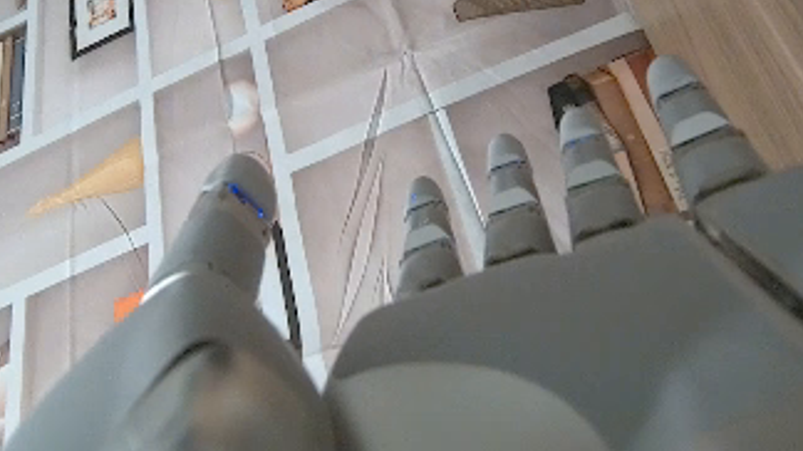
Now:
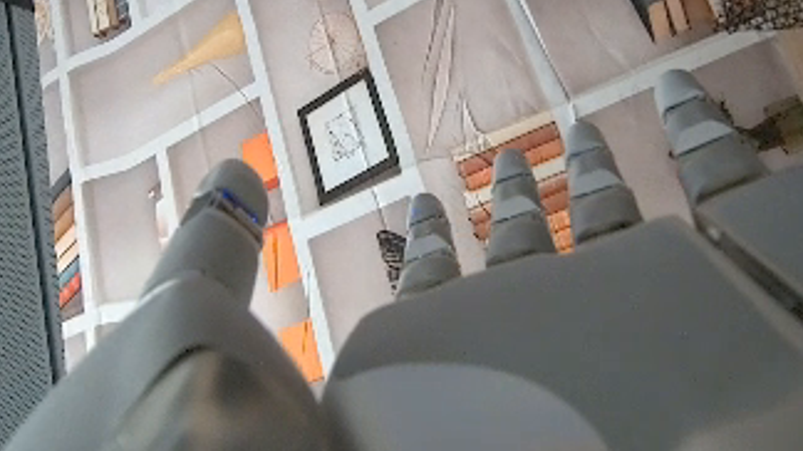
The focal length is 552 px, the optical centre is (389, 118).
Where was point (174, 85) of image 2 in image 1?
[53, 218]
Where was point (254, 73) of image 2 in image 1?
[146, 214]
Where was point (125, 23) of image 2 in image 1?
[13, 139]
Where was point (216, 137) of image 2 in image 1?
[88, 289]
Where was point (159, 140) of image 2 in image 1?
[22, 285]
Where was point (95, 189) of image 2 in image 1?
out of view
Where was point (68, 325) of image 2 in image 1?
out of view
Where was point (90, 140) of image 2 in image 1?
out of view
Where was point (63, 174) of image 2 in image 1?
out of view
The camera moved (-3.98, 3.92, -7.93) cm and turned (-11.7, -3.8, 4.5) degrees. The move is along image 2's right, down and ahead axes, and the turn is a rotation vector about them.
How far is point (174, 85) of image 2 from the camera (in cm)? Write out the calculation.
Same point in image 1: (53, 218)
Lens distortion: small
Without the rotation = (53, 218) rotated by (11.7, 3.8, -4.5) degrees = (111, 126)
Disparity in x = 111 - 174 = -63 px
Pixels from centre = 111 - 389 = -278 px
Depth = (focal length * move right - pixels from centre * move ahead) / disparity = (552 * (-3.98) - (-278) * (-7.93)) / (-63) = (-2196.96 - 2204.54) / (-63) = -4401.5 / (-63) = 69.9 cm
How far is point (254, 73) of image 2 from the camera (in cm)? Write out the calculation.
Same point in image 1: (146, 214)
Lens distortion: small, but non-square pixels can throw off triangulation
Estimated depth ≈ 64.6 cm
